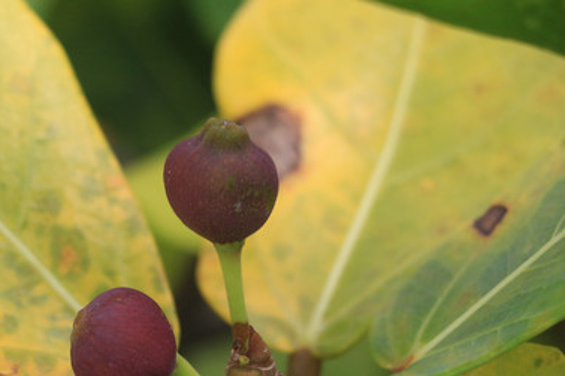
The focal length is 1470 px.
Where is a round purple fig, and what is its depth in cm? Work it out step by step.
Location: (221, 182)
Endpoints: (204, 126), (242, 239)
Size in pixels = √((242 - 204)² + (239 - 126)²) = 119 px
True size ≈ 1.9 cm
Distance = focal length × true size / size in pixels = 1470 × 1.9 / 119 = 23.5 cm
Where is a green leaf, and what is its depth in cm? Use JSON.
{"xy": [482, 285], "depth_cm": 27.1}
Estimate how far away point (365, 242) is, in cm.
32.5
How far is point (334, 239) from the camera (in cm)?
33.0
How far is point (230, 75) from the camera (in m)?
0.364
